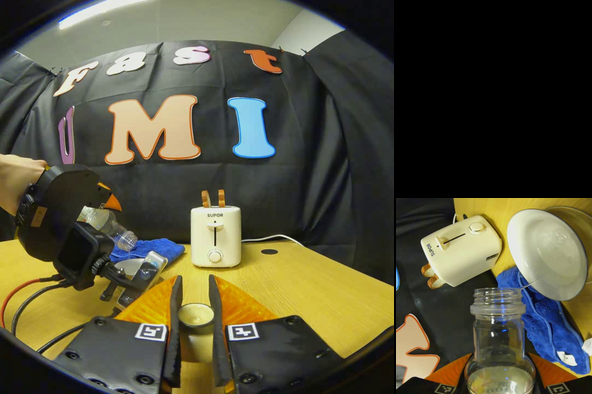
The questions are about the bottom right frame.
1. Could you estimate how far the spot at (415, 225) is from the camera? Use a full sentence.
The camera sees the spot at (415, 225) at a depth of 31.6 cm.
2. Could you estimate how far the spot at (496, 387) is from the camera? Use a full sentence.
The camera sees the spot at (496, 387) at a depth of 6.8 cm.
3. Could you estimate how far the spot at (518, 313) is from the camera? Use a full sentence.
The camera sees the spot at (518, 313) at a depth of 8.6 cm.
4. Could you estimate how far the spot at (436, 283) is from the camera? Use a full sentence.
The camera sees the spot at (436, 283) at a depth of 32.1 cm.
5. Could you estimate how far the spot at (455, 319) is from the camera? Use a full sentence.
The camera sees the spot at (455, 319) at a depth of 40.1 cm.
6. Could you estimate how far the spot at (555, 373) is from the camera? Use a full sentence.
The camera sees the spot at (555, 373) at a depth of 7.7 cm.
